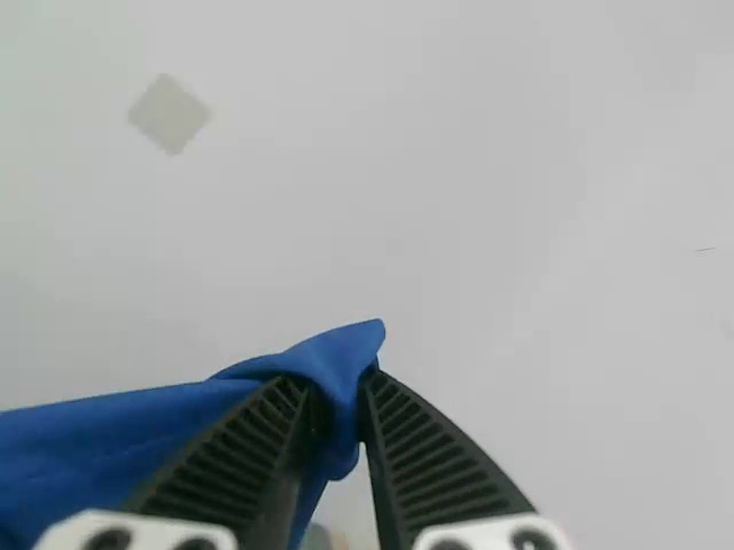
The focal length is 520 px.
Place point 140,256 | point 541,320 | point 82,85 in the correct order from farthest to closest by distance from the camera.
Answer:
point 541,320 → point 140,256 → point 82,85

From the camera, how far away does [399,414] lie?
10.7 centimetres

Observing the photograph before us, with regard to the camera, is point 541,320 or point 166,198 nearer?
point 166,198

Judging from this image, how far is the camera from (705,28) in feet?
1.640

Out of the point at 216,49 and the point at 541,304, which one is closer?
the point at 216,49

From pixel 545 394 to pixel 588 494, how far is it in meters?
0.163

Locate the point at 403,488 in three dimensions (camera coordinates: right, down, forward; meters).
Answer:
(0.004, 0.036, 0.088)

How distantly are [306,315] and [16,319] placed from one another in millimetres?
296

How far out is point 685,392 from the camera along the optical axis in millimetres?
652

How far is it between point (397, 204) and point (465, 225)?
7.9cm

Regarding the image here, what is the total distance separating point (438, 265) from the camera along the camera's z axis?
1.921ft

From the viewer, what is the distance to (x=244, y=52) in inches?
20.73

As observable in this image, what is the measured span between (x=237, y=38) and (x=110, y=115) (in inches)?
5.74

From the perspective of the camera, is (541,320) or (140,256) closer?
(140,256)

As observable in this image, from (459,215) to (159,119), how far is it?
0.324 m

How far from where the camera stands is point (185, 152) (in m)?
0.531

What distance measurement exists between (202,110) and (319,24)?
0.485 ft

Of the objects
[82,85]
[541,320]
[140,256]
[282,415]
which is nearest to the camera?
[282,415]

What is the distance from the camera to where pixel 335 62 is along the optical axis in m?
0.536

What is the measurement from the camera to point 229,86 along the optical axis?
531 millimetres

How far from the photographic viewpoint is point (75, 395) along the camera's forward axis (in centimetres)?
56.7

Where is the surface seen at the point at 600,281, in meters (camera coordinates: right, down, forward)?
(0.250, 0.006, 0.584)

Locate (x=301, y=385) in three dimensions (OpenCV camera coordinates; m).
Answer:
(-0.019, 0.026, 0.124)
